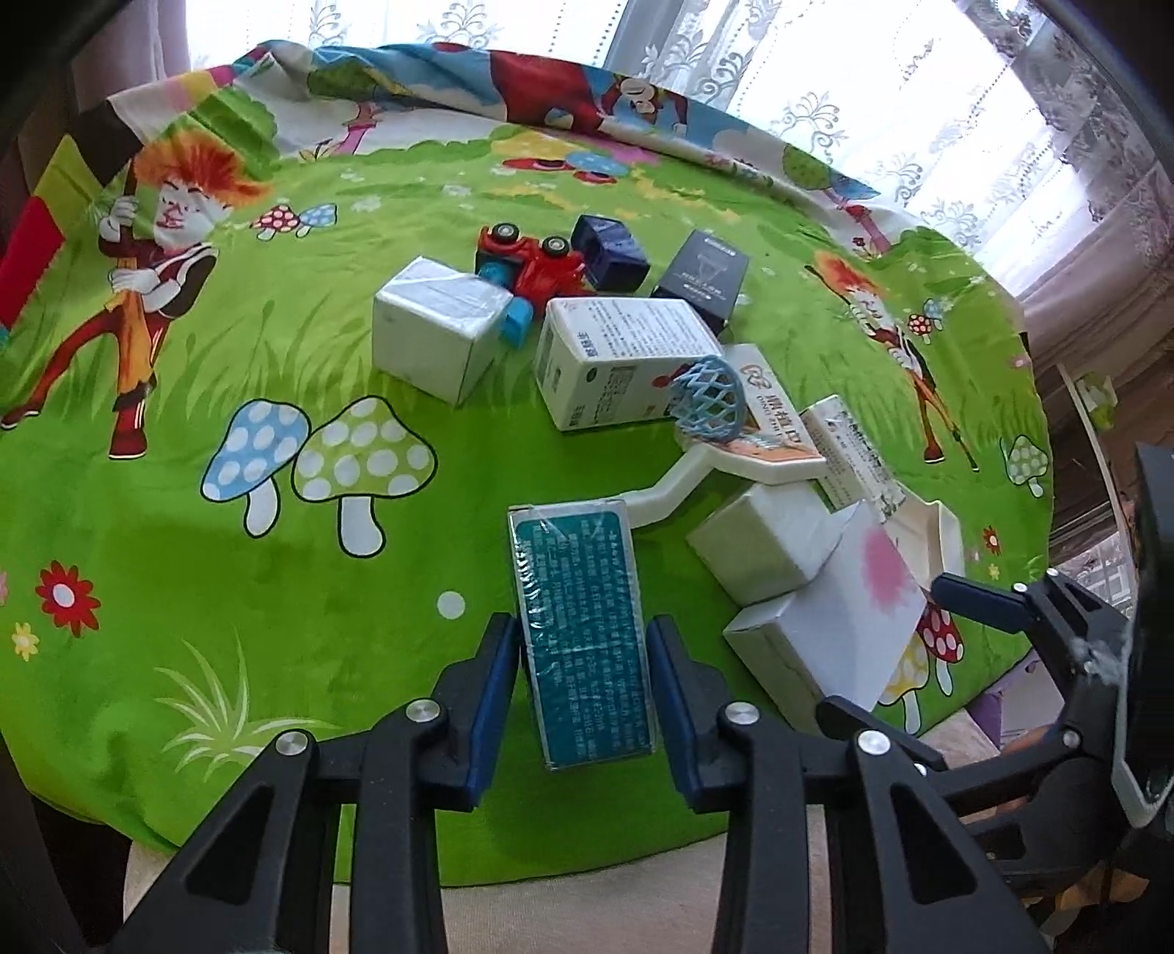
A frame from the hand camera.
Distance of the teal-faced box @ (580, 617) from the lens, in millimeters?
about 108 mm
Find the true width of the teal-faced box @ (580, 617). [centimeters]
about 3.0 cm
